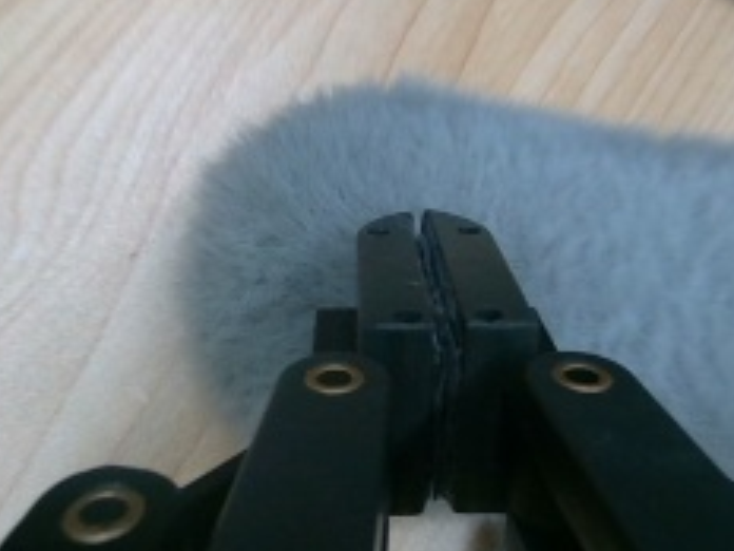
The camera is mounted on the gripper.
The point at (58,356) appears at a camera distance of 12.8 cm.
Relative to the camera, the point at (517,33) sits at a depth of 16.8 cm.
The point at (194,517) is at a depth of 6.5 cm.
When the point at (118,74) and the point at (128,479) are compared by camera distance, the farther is the point at (118,74).
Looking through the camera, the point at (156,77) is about 15.0 cm away.
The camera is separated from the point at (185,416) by 12.8 cm.
